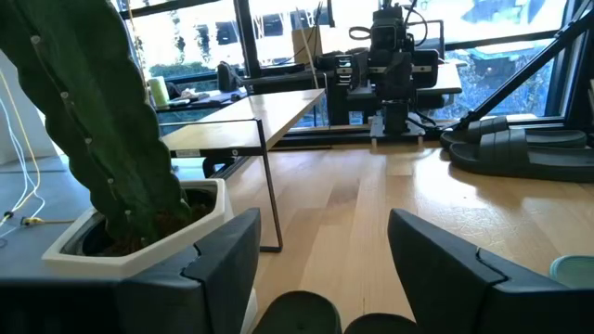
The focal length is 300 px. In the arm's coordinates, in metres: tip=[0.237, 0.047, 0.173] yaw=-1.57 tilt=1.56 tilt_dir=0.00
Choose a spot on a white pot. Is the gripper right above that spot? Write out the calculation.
White pot: at (72, 265)
Where the gripper would land: below the picture
Offset right in the picture: about -0.173 m
Offset up in the picture: about 0.071 m
Picture right, in the arm's axes = (cos(yaw), sin(yaw)) = (cos(-1.57), sin(-1.57)) = (0.001, -1.000)
Picture up, in the arm's axes = (-sin(yaw), cos(yaw)) = (1.000, 0.001)
Move = offset right * picture right + offset up * picture up = -0.173 * (0.001, -1.000) + 0.071 * (1.000, 0.001) = (0.071, 0.173) m
Goal = tip + move = (0.237, 0.047) + (0.071, 0.173) = (0.308, 0.220) m
Distance to move = sqrt(0.071^2 + 0.173^2) = 0.187 m
Lined up (within 0.02 m)? 0.187 >= 0.02, so no
